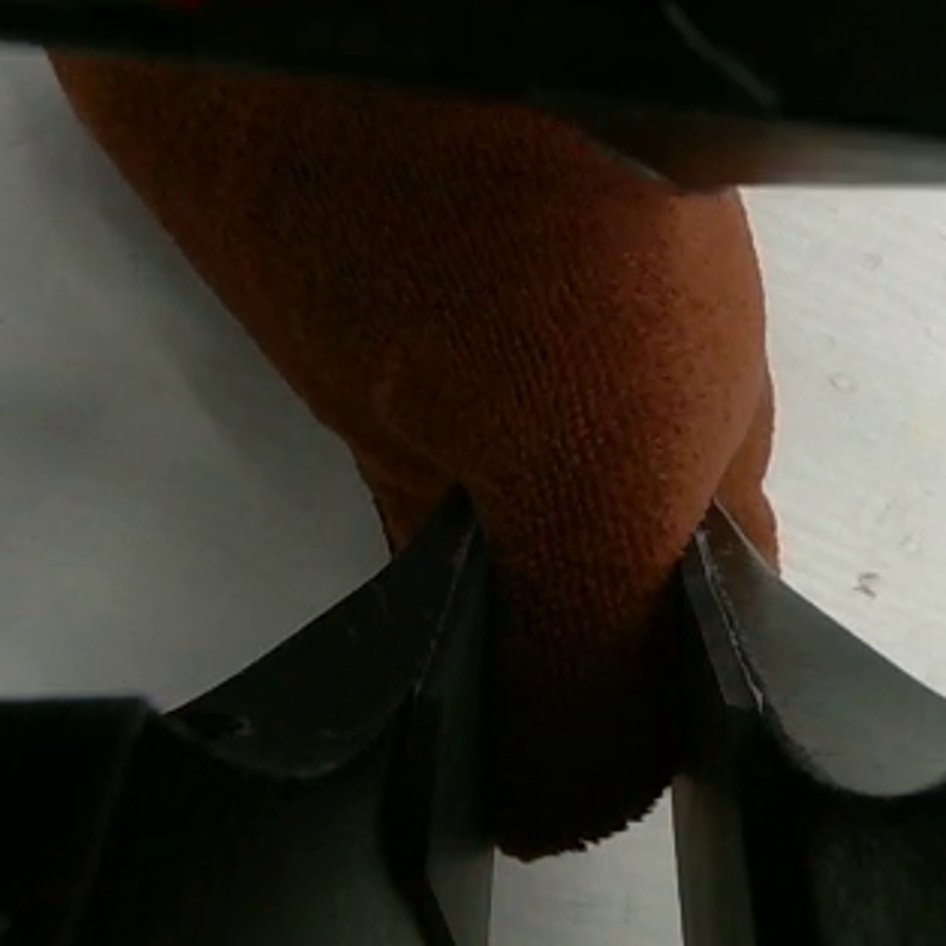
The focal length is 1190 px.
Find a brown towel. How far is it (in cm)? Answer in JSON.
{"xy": [528, 326], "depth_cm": 12.4}
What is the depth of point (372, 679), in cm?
8.5
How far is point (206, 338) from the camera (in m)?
0.18
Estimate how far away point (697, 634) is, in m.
0.10
